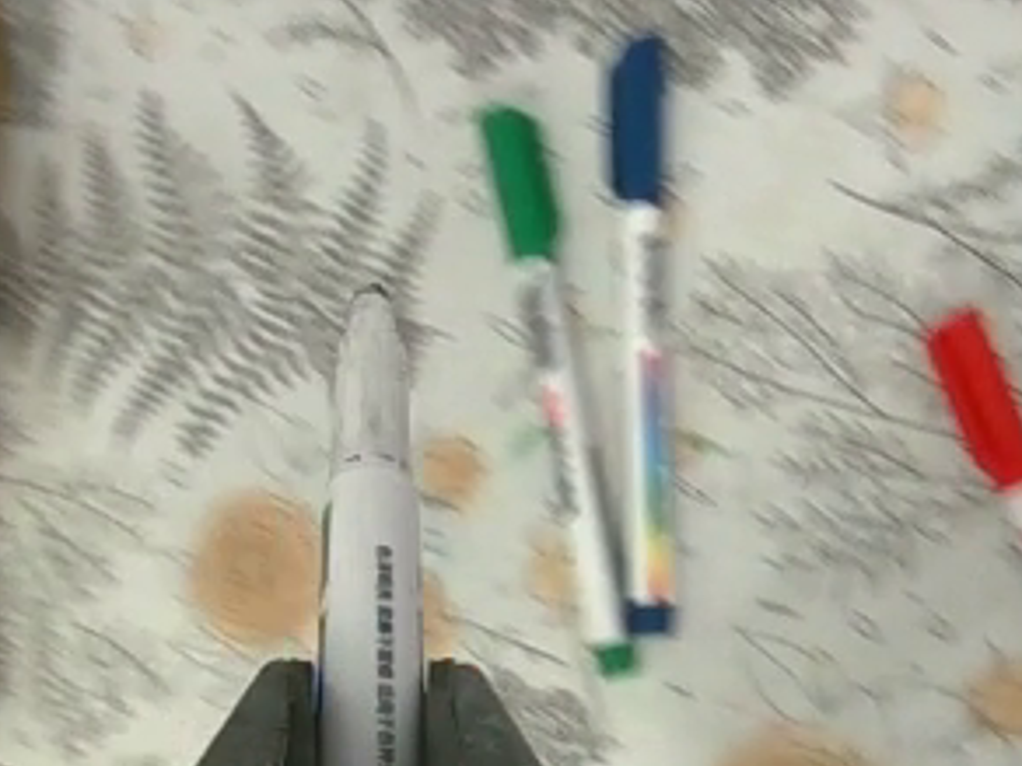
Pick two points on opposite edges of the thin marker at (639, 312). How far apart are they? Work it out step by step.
Actual span ≈ 14.0 cm
Edge pixels: (634, 40), (647, 634)
Span in the image = √((647 - 634)² + (634 - 40)²) = 594 px
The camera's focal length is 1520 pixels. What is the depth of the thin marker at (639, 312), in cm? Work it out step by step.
Depth = focal length · actual span / span in the image = 1520 · 14.0 / 594 = 35.8 cm
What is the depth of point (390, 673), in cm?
13.4
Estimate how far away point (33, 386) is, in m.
0.429
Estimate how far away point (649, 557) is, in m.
0.338
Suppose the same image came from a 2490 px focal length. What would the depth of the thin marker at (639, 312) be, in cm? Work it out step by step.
Depth = focal length · actual span / span in the image = 2490 · 14.0 / 594 = 58.7 cm
